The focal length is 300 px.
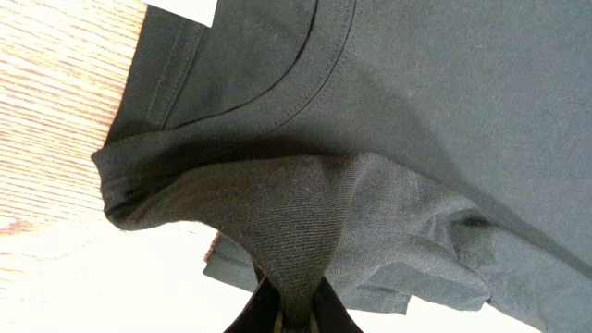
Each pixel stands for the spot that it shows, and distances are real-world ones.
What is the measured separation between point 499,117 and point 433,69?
0.210 feet

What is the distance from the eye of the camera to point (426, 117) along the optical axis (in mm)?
190

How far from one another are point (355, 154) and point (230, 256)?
10.1cm

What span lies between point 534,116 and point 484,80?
0.05 meters

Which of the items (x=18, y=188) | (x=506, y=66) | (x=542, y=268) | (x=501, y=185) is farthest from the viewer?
(x=542, y=268)

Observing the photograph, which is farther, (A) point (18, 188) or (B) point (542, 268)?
(B) point (542, 268)

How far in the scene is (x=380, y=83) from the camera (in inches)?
6.91

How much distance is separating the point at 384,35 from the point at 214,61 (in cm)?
9.4

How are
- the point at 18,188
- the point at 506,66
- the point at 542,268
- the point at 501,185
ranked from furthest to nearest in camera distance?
the point at 542,268 → the point at 501,185 → the point at 506,66 → the point at 18,188

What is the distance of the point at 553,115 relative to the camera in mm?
208

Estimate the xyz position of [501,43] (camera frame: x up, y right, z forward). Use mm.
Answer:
(75, 125, 182)

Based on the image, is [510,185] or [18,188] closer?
[18,188]

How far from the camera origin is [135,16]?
141 mm

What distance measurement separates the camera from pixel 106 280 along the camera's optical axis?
181 millimetres

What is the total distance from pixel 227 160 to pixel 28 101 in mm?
98

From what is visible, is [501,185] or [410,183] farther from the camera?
[501,185]

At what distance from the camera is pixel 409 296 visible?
23.4 centimetres

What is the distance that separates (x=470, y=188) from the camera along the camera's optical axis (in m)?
0.22

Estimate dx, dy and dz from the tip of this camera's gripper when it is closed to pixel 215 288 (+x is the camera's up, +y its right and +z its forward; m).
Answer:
(-0.046, -0.053, 0.102)

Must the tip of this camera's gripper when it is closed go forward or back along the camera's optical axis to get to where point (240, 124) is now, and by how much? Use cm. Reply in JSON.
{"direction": "forward", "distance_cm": 7.2}

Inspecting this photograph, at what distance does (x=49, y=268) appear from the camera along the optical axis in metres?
0.17

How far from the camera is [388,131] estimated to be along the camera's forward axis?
18.7 cm

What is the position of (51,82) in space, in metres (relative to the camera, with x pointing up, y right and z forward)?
(0.041, -0.118, 0.143)

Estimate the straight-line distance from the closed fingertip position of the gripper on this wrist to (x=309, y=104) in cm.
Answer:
10.3

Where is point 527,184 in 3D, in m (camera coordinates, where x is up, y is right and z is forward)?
(-0.013, 0.175, 0.225)

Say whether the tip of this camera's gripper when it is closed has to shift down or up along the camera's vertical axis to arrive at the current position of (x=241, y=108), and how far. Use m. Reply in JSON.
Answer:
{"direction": "up", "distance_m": 0.066}

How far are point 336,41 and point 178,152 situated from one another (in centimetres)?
10.4
